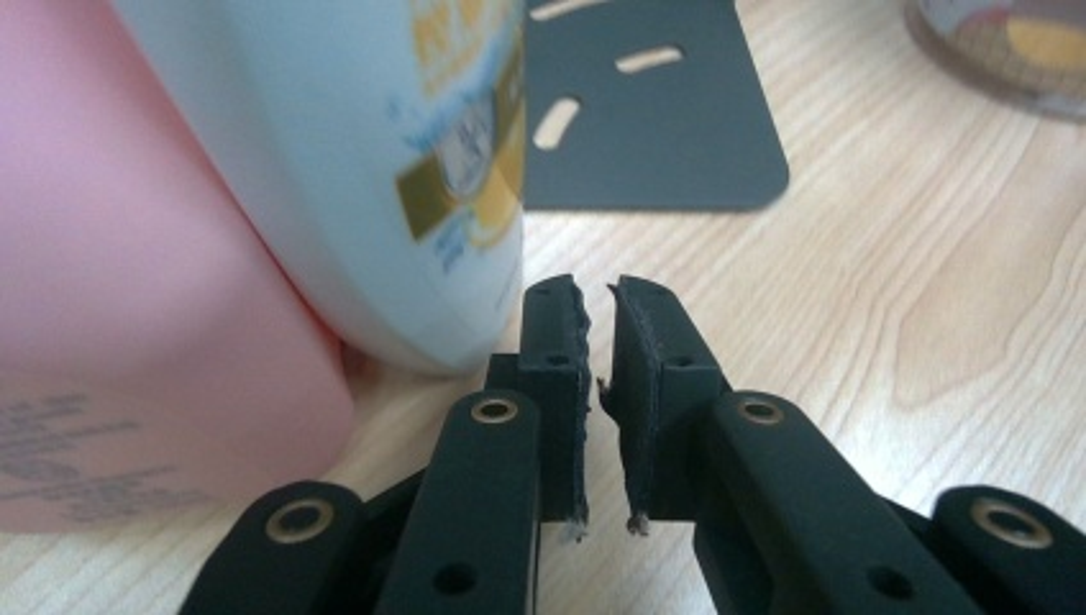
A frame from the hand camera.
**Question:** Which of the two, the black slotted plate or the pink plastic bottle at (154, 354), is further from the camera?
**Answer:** The black slotted plate.

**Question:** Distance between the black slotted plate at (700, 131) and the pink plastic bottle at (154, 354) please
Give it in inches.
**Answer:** 6.0 in.

